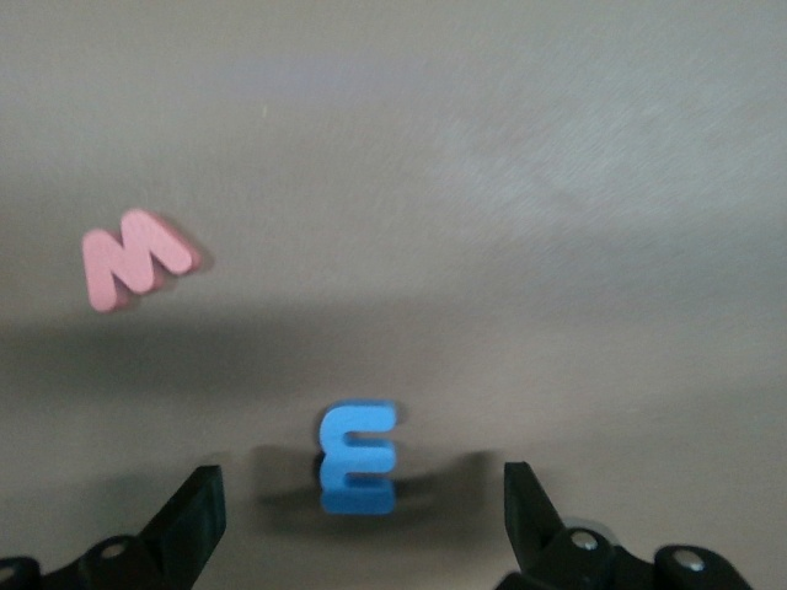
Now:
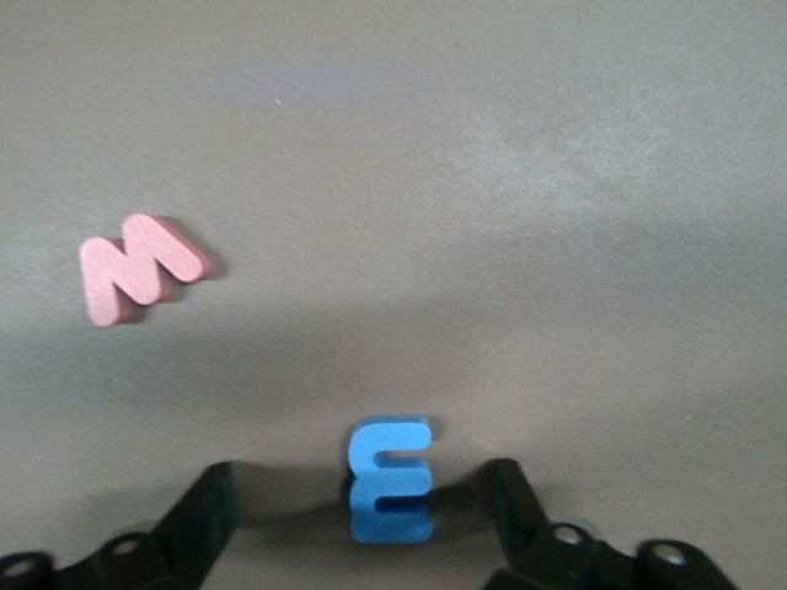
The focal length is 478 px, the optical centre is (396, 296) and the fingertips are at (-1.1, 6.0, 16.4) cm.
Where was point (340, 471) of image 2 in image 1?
[312, 448]
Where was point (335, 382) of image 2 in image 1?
[310, 369]
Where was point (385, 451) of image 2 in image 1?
[353, 432]
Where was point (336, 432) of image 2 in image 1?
[311, 413]
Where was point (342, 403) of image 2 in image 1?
[316, 388]
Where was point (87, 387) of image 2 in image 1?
[87, 368]
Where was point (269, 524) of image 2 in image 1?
[248, 495]
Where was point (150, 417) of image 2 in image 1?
[143, 397]
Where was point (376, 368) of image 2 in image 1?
[348, 357]
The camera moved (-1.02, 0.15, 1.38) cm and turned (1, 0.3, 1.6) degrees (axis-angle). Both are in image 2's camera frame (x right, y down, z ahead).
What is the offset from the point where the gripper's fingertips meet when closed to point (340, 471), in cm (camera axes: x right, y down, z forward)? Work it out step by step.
Match in image 1: (312, 448)
Lens distortion: small
Without the rotation = (312, 448) rotated by (-1, -0.3, -1.6) degrees = (313, 460)
Parallax in x = 313 - 340 = -27 px
Pixels from centre = 313 - 396 = -83 px
Depth = (focal length × move right - pixels from centre × move ahead) / parallax = (478 × (-1.02) - (-83) × 1.38) / (-27) = (-487.56 - (-114.54)) / (-27) = -373.02 / (-27) = 13.8 cm
Right of the camera = (x - centre x) × depth / focal length = (340 - 396) × 13.8 / 478 = -1.6 cm
Down from the camera = (y - centre y) × depth / focal length = (471 - 296) × 13.8 / 478 = 5.1 cm
From the fingertips = (right, down, depth) - fingertips = (-1.6, 5.1, 13.8) - (-1.1, 6.0, 16.4) = (-0.5, -0.9, -2.6) cm
Between the fingers? maybe
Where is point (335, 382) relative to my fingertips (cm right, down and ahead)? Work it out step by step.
Match in image 1: (310, 369)
Lens distortion: small
Without the rotation = (310, 369) rotated by (-1, -0.3, -1.6) degrees = (309, 380)
Parallax in x = 309 - 335 = -26 px
Pixels from centre = 309 - 396 = -87 px
Depth = (focal length × move right - pixels from centre × move ahead) / parallax = (478 × (-1.02) - (-87) × 1.38) / (-26) = (-487.56 - (-120.06)) / (-26) = -367.5 / (-26) = 14.1 cm
Right of the camera = (x - centre x) × depth / focal length = (335 - 396) × 14.1 / 478 = -1.8 cm
Down from the camera = (y - centre y) × depth / focal length = (382 - 296) × 14.1 / 478 = 2.5 cm
From the fingertips = (right, down, depth) - fingertips = (-1.8, 2.5, 14.1) - (-1.1, 6.0, 16.4) = (-0.7, -3.5, -2.3) cm
Between the fingers? no
